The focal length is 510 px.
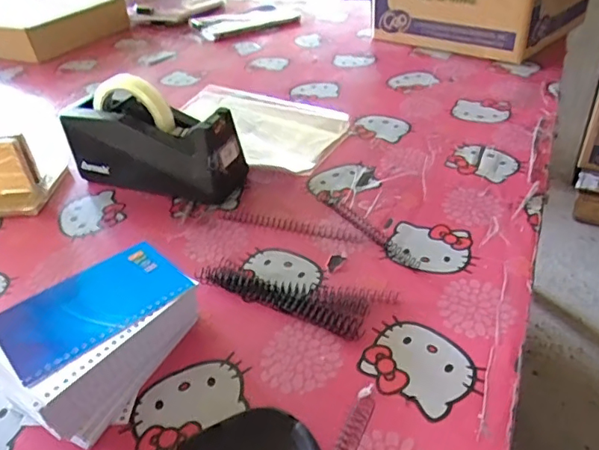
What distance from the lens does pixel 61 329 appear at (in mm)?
369

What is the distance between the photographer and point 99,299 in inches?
15.44

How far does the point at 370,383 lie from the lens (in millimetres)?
383

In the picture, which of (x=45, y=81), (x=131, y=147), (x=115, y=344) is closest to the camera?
(x=115, y=344)

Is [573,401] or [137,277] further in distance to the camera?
[573,401]

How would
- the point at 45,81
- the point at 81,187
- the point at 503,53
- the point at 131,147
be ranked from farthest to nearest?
the point at 45,81
the point at 503,53
the point at 81,187
the point at 131,147

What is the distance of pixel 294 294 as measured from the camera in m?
0.446

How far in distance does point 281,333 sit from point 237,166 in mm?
248

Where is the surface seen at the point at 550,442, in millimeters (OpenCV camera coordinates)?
(588, 508, 1203)

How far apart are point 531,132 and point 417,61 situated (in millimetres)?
297

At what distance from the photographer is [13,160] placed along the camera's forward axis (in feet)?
1.940

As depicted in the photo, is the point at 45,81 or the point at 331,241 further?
the point at 45,81

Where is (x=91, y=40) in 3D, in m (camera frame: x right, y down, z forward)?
(-0.458, -0.405, 1.131)

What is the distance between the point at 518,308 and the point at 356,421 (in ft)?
0.568

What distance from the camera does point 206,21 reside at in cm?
119.8

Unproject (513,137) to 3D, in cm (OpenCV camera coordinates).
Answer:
(27.5, -11.2, 66.0)

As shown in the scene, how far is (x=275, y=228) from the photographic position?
1.773ft

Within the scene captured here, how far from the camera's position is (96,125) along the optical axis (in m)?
0.579

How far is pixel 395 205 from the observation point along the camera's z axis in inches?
22.18

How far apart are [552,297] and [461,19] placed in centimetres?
103.6

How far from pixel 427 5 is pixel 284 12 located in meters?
0.407

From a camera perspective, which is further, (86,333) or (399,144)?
(399,144)

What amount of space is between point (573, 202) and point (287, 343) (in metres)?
1.695
